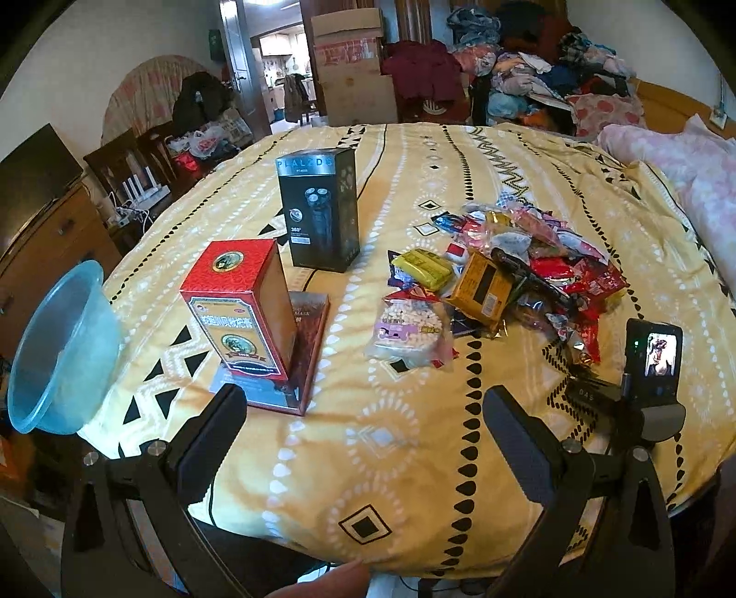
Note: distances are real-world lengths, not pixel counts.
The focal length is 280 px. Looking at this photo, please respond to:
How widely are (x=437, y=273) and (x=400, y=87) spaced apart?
4.796ft

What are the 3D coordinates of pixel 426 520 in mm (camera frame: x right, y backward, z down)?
(55, -200, 196)

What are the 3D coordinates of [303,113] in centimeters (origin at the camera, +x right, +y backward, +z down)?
(-99.8, -363.2, -304.3)

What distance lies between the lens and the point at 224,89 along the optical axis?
1.49 metres

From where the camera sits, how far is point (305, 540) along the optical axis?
199mm

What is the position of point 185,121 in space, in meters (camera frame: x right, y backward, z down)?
(-1.308, -1.401, -1.334)

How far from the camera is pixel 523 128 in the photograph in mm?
935

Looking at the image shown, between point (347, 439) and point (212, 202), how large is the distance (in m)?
0.75

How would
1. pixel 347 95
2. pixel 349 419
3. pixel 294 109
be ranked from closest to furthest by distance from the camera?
1. pixel 349 419
2. pixel 347 95
3. pixel 294 109

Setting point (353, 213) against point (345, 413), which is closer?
point (345, 413)

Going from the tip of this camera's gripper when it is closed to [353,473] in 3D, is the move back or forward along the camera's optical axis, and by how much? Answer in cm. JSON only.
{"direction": "forward", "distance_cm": 10.8}

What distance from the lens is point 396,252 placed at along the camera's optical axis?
1.533ft

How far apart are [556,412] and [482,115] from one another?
1741mm

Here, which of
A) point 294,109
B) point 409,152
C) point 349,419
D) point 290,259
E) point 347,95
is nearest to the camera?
point 349,419

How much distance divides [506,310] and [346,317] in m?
0.22

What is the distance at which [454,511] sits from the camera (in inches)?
7.94

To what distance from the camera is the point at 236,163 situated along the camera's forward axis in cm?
91.0

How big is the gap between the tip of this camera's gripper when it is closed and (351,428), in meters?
0.17

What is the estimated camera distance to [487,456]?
234mm

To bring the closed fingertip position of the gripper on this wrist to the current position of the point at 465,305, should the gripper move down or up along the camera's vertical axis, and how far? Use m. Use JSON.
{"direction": "up", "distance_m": 0.036}

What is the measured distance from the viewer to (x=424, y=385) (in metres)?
0.30

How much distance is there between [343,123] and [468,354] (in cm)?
167.1

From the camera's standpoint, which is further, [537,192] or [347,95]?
[347,95]

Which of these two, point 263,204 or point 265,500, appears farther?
point 263,204

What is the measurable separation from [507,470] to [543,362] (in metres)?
0.15

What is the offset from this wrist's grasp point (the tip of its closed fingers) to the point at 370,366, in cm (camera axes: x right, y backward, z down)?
(0.5, -19.7, 3.7)

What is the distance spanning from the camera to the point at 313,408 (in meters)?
0.30
